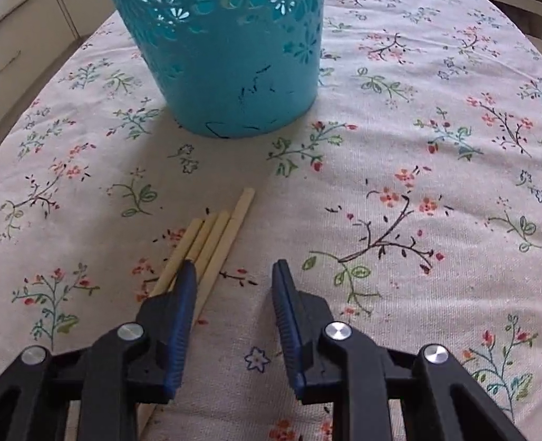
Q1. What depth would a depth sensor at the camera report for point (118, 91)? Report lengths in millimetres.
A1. 215 millimeters

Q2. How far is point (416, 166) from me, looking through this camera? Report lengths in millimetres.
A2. 155 millimeters

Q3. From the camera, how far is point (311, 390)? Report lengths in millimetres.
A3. 67 millimeters

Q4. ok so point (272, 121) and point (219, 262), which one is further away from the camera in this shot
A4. point (272, 121)

